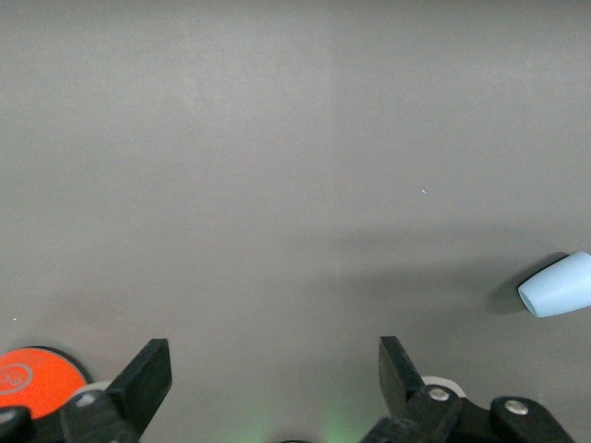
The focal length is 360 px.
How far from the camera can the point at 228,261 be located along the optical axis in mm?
584

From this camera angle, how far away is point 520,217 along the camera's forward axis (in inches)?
22.17

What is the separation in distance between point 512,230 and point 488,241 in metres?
0.042

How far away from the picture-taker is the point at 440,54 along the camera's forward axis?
20.16 inches

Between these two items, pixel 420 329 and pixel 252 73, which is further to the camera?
pixel 420 329

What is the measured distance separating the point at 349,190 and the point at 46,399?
59.2 cm

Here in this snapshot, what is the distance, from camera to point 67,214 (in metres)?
0.570

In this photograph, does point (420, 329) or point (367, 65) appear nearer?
point (367, 65)

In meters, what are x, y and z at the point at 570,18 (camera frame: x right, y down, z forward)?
(0.382, -0.290, 0.501)

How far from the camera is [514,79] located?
51.8 centimetres

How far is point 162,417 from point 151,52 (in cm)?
62.1

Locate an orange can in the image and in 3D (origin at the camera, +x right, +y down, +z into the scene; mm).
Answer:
(32, 379), at (-433, 252, 579)

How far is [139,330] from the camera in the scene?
614mm

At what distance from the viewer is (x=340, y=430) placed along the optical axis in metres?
0.654

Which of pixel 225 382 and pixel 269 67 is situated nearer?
pixel 269 67

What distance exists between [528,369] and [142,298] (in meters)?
0.678

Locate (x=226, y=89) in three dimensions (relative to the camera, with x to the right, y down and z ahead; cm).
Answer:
(-10.6, -20.0, 52.6)

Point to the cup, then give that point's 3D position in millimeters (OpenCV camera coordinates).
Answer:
(558, 284), at (397, 90, 541)

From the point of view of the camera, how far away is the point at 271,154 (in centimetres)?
54.6
